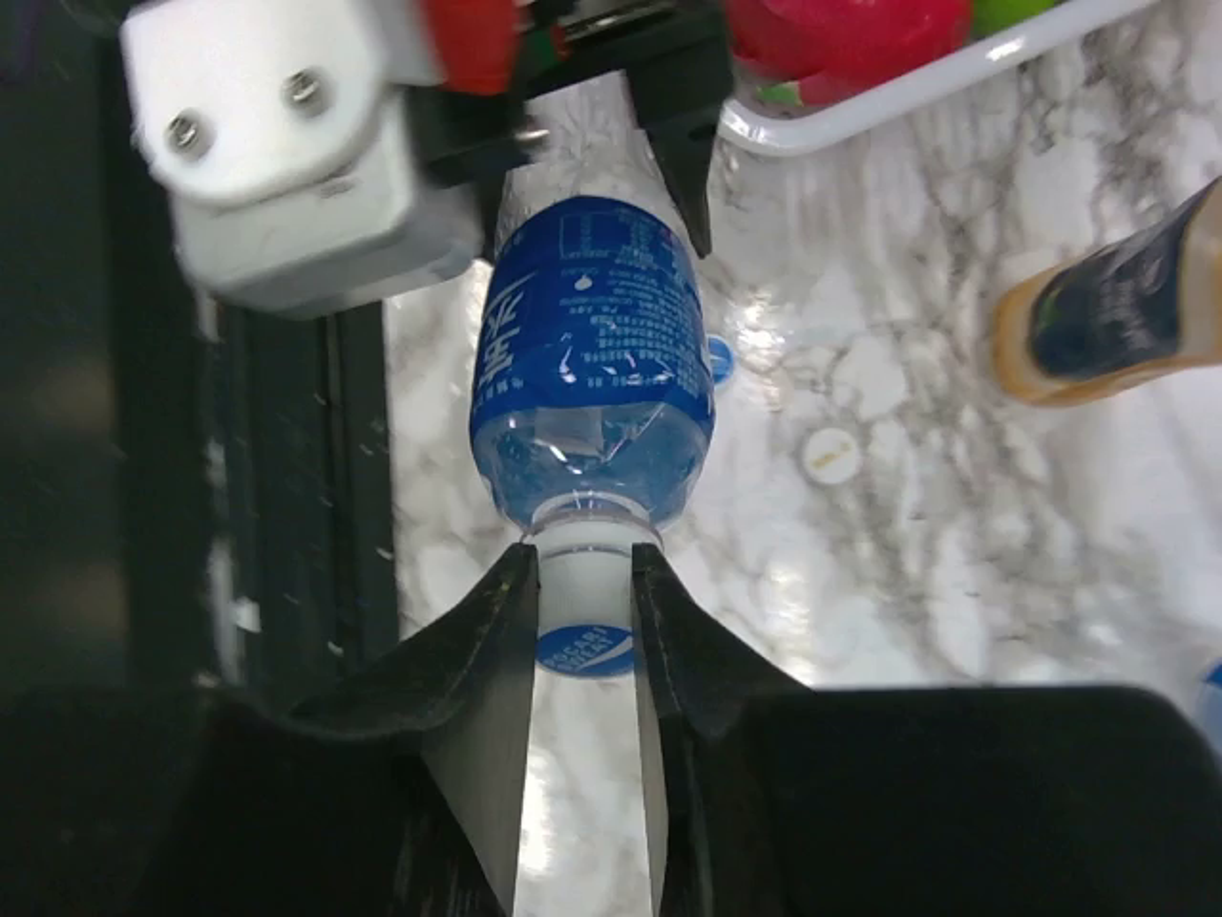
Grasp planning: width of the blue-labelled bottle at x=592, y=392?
~57 mm.
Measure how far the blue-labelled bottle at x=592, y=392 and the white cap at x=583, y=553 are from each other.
~39 mm.
